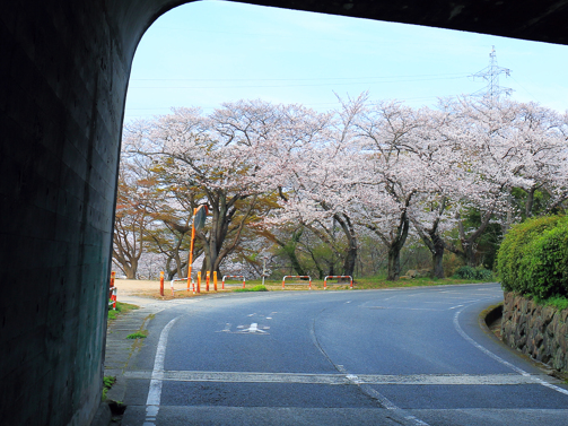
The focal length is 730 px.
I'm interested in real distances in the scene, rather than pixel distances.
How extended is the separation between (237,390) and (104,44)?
17.7 feet

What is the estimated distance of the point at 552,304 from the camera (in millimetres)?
13211

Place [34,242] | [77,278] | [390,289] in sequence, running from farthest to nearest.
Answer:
[390,289] → [77,278] → [34,242]

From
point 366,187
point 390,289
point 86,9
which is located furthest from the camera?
point 366,187

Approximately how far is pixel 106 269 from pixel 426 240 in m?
32.6

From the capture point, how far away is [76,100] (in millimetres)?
4837

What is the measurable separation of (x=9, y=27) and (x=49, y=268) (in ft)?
5.92

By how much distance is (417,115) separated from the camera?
4146 centimetres

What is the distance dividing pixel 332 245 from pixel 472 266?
8.32 metres

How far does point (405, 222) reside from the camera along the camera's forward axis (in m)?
37.8

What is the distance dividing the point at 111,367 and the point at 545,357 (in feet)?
24.9

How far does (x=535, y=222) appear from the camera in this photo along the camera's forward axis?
1717cm

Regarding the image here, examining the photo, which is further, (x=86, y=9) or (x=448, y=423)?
(x=448, y=423)

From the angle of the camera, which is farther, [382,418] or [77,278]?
[382,418]

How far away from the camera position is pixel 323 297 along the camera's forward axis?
26.5 metres

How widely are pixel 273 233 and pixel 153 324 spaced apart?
26344mm

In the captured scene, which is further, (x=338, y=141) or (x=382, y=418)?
(x=338, y=141)

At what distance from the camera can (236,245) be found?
1636 inches

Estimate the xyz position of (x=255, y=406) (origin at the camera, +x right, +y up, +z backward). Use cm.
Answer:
(-30, -226, -889)

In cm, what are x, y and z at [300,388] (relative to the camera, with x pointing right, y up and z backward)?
(26, -236, -1012)

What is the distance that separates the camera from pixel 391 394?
32.2 feet

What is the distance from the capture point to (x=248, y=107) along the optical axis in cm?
4095

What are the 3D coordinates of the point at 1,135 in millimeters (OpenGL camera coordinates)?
(-1089, 311, -3024)
